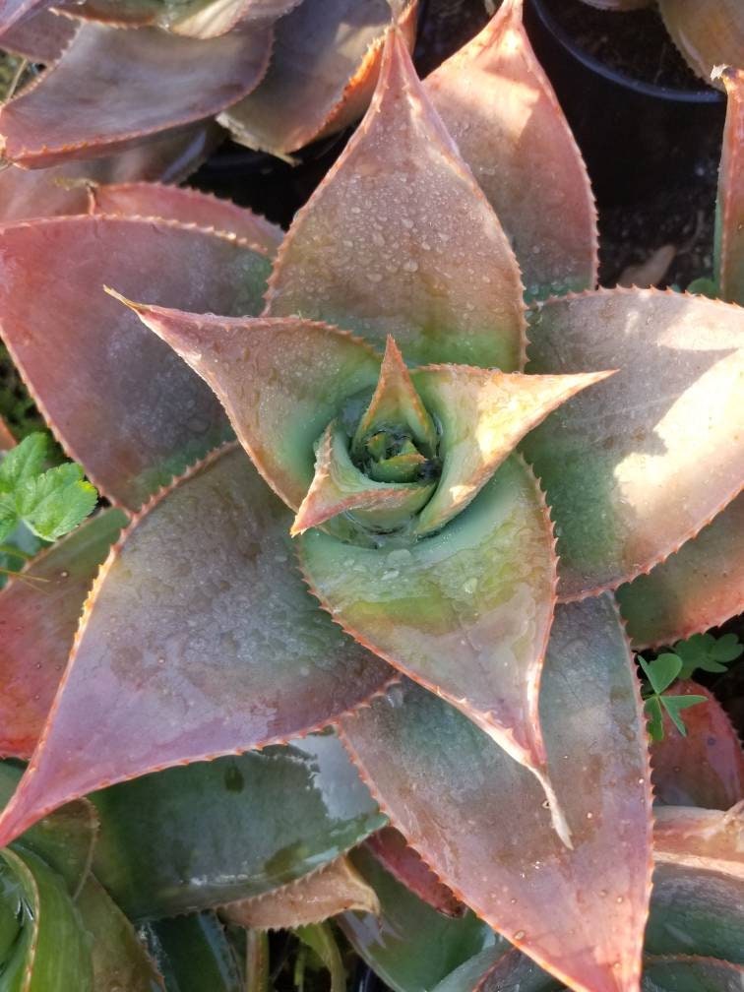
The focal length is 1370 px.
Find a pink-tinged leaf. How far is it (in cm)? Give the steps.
Position in the image: (458, 606)
Edge pixels: (321, 531), (565, 833)
Apparent span = sqrt((565 - 321)^2 + (833 - 531)^2) = 388 px
Real span: about 12.5 cm
Depth = focal length * real span / apparent span = 1370 * 12.5 / 388 = 44.1 cm
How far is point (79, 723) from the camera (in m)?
0.427
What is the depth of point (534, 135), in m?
0.519
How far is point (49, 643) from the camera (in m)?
0.534
